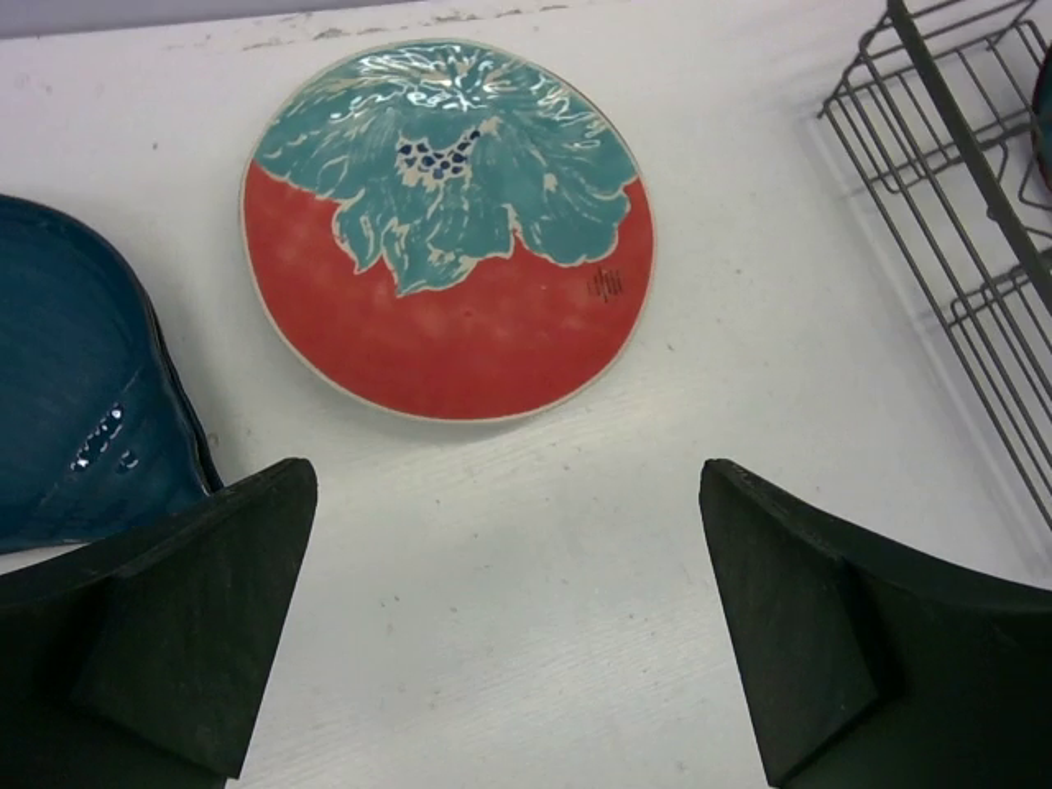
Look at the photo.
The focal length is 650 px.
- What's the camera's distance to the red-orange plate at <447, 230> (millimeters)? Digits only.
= 343
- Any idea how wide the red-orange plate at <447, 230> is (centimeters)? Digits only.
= 21.1
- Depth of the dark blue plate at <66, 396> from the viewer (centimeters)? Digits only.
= 29.6
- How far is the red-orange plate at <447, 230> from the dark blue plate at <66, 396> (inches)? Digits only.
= 7.9
